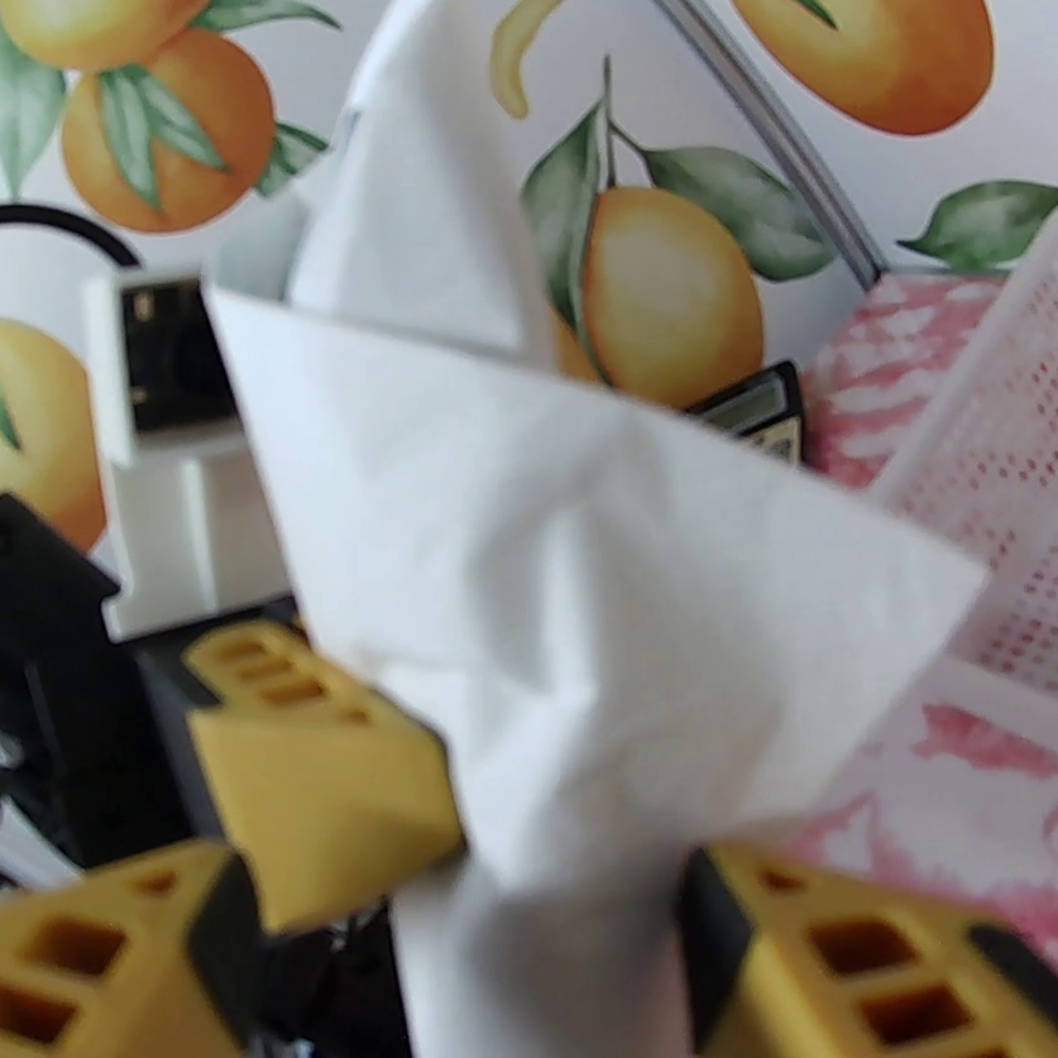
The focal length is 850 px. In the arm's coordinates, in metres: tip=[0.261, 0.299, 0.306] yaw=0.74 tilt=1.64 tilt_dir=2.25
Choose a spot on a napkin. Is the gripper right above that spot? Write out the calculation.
Napkin: at (646, 630)
Where the gripper would land: (495, 904)
Offset right in the image ≈ 0.034 m
Offset up in the image ≈ 0.005 m
Image right, in the arm's axes = (cos(yaw), sin(yaw)) = (cos(0.74), sin(0.74)) = (0.738, 0.674)
Image up, in the arm's axes = (-sin(yaw), cos(yaw)) = (-0.674, 0.738)
Move = offset right * image right + offset up * image up = 0.034 * (0.738, 0.674) + 0.005 * (-0.674, 0.738) = (0.022, 0.027) m
New position = tip + move = (0.261, 0.299) + (0.022, 0.027) = (0.283, 0.326) m
Distance to move = sqrt(0.022^2 + 0.027^2) = 0.035 m
Lined up (within 0.02 m)? 0.035 >= 0.02, so no
